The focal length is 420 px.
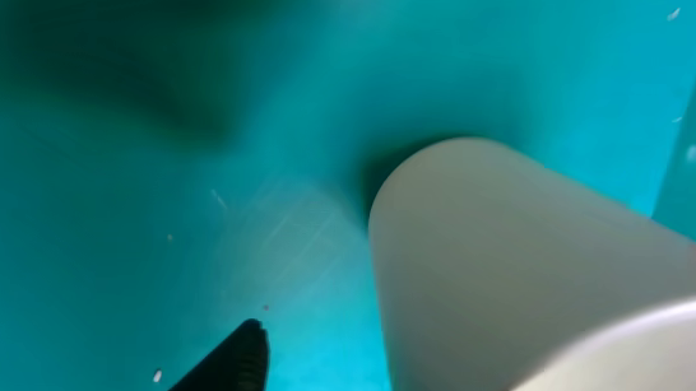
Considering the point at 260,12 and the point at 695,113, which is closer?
the point at 260,12

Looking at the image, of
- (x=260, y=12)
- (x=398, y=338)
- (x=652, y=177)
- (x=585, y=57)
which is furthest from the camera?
(x=652, y=177)

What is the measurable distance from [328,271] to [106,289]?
0.07m

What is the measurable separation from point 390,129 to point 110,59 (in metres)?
0.08

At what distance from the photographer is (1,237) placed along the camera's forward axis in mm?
118

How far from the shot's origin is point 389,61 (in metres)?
0.12

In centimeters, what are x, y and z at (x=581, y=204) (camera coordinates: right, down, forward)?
(4.5, 0.2, 8.1)

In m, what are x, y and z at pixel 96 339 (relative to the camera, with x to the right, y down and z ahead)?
(-0.088, 0.050, 0.142)

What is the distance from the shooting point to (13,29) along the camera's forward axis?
0.311ft

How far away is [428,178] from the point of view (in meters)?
0.11

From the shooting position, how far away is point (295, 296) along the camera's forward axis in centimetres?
15.1

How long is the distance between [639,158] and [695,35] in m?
0.04

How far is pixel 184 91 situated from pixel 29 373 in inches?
4.70

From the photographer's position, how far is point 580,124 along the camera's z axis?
14.0cm

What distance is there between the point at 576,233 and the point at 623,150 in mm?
102

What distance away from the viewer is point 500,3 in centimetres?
11.5

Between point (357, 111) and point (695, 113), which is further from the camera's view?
point (695, 113)

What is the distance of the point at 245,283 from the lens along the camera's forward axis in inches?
5.66

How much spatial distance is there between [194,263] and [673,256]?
0.12 m

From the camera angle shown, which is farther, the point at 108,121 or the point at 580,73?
the point at 580,73

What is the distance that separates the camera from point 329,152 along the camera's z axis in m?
0.13

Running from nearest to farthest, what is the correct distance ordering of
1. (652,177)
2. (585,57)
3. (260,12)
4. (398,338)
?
1. (398,338)
2. (260,12)
3. (585,57)
4. (652,177)

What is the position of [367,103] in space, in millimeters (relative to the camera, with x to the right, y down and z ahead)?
(6, -27, 121)
